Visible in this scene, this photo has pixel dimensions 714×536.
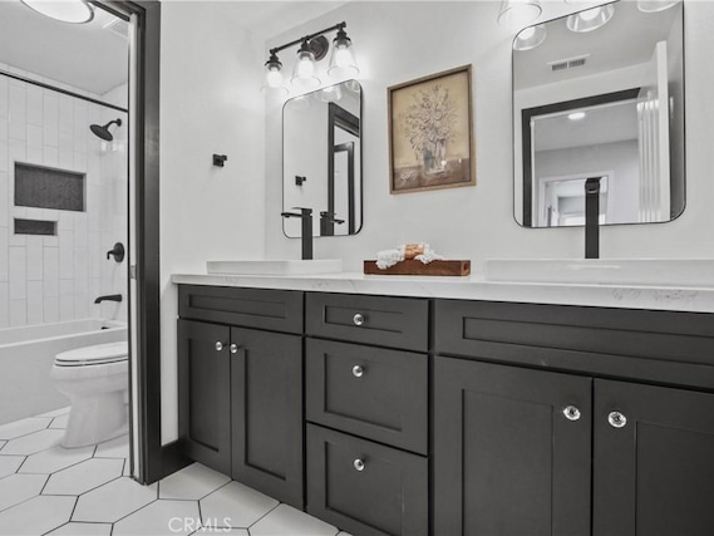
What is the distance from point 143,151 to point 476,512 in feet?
5.98

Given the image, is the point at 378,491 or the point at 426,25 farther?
the point at 426,25

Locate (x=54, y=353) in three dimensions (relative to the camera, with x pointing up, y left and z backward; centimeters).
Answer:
(-54, 191, -253)

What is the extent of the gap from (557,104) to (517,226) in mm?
478

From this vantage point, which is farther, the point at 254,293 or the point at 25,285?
the point at 25,285

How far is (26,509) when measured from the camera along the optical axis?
1.54m

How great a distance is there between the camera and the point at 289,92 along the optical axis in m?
2.24

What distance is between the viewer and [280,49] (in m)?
2.19

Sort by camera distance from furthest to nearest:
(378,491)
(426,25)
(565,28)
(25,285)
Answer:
(25,285) > (426,25) > (565,28) > (378,491)

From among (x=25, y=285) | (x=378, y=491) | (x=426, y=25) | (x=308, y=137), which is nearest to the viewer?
(x=378, y=491)

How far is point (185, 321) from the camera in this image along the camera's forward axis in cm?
181

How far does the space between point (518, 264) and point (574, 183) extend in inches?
21.6

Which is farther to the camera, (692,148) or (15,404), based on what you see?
(15,404)

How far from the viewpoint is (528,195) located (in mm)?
1557

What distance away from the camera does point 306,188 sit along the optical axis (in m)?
2.18

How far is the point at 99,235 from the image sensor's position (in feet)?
10.7

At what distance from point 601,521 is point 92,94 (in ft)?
13.7

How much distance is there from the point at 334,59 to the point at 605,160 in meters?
1.28

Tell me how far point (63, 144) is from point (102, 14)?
135 centimetres

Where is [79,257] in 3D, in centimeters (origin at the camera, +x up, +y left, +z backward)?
(8, 221, -318)

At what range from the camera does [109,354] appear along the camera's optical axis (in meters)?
2.17

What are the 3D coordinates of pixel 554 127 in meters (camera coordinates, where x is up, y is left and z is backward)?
(0.54, -0.75, -1.51)

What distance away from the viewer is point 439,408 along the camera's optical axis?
114 centimetres
